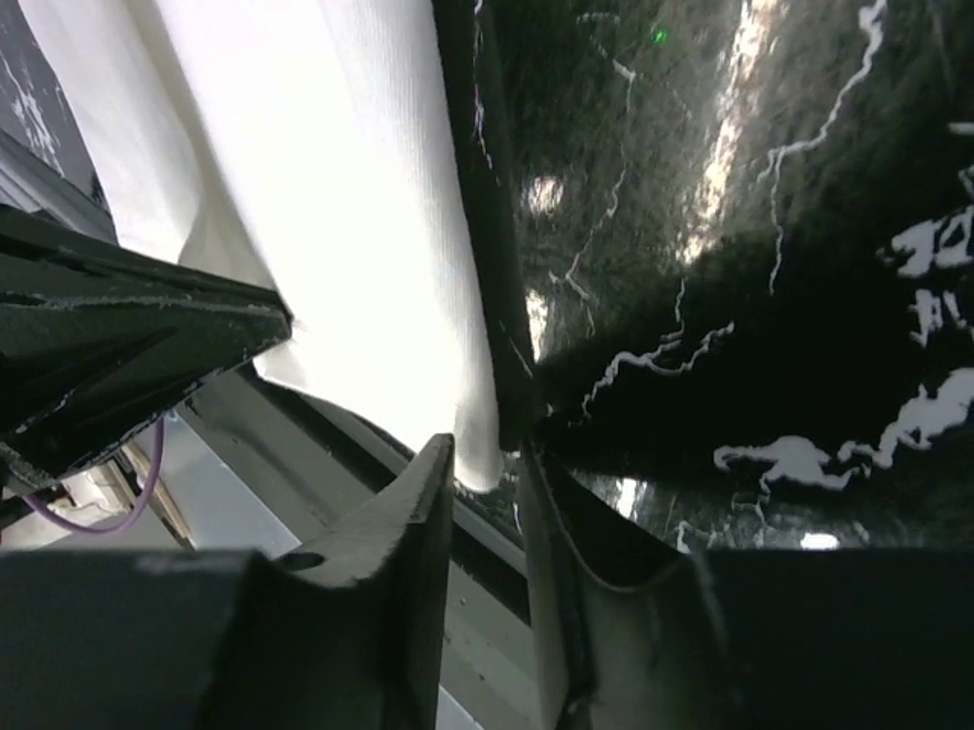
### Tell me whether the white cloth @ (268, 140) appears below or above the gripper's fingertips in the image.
above

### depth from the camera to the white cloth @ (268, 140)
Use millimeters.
149

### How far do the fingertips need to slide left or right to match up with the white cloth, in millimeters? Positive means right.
-54

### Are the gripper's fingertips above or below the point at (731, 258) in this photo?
below

